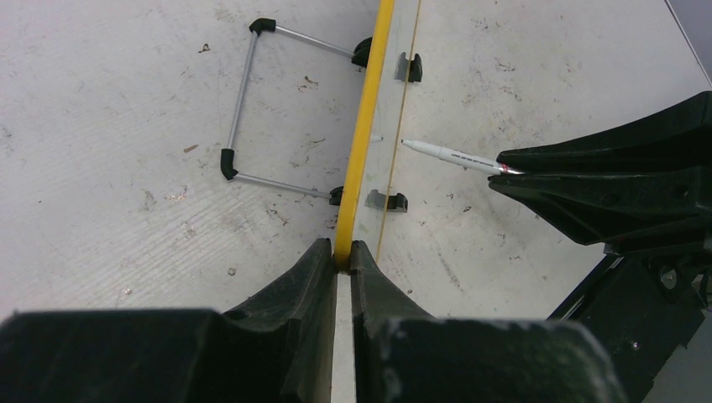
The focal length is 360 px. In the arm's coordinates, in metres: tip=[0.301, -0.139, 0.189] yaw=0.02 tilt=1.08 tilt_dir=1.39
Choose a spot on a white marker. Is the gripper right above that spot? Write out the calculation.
White marker: pixel (485, 165)
Where the gripper would land: (280, 255)
Gap right in the image ≈ 0.128 m
Gap up in the image ≈ 0.063 m
Image right, in the arm's axes = (cos(yaw), sin(yaw)) = (cos(0.02), sin(0.02)) = (1.000, 0.020)
Image up, in the arm's axes = (-sin(yaw), cos(yaw)) = (-0.020, 1.000)
Move = gap right × image right + gap up × image up = 0.128 × (1.000, 0.020) + 0.063 × (-0.020, 1.000) = (0.127, 0.066) m
Goal = tip + move = (0.301, -0.139) + (0.127, 0.066) = (0.428, -0.073) m
Distance to move = √(0.127² + 0.066²) = 0.143 m
Lined up (within 0.02 m)? 0.143 ≥ 0.02, so no
